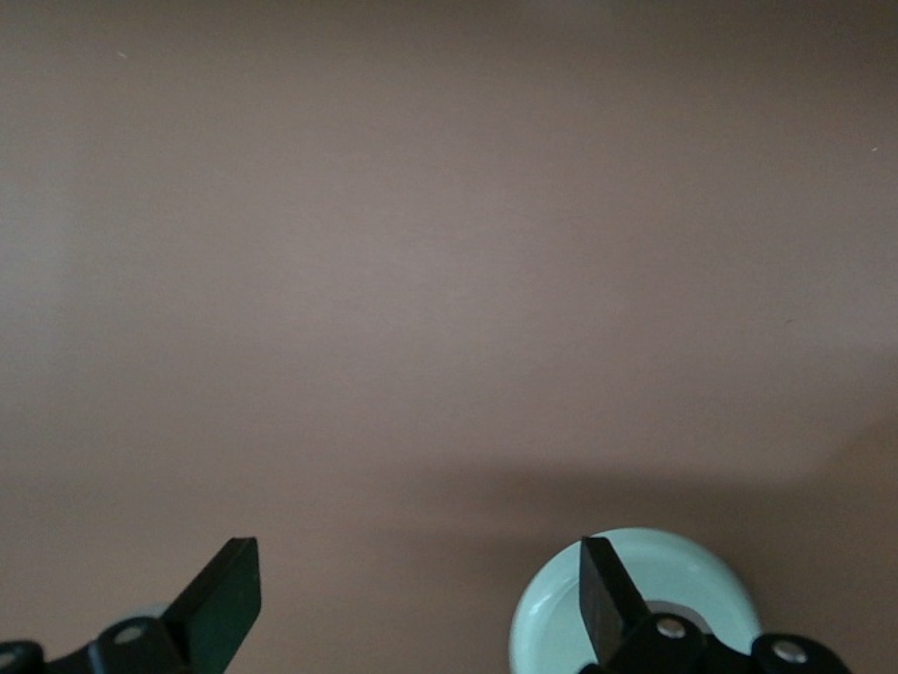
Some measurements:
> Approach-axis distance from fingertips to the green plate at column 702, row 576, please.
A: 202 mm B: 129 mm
A
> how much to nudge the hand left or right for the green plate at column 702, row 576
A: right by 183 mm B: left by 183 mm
A
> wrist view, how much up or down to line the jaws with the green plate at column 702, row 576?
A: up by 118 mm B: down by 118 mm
B
